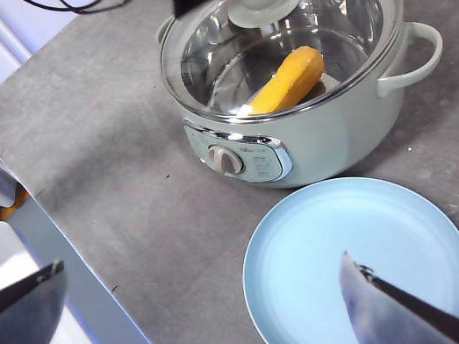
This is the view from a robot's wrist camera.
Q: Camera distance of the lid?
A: roughly 0.473 meters
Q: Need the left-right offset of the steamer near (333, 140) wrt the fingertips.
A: 0.118 meters to the right
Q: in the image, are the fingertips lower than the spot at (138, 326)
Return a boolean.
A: false
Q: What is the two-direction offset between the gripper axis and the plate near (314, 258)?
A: 0.110 meters to the right, 0.134 meters down
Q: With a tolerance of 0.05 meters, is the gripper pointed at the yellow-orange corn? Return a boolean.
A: false
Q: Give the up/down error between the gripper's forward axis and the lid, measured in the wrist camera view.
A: 0.057 meters up
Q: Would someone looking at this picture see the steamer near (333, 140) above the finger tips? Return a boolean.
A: true
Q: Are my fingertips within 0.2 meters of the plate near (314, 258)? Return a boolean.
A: false
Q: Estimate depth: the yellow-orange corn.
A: roughly 0.418 meters
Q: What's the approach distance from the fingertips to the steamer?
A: roughly 0.248 meters
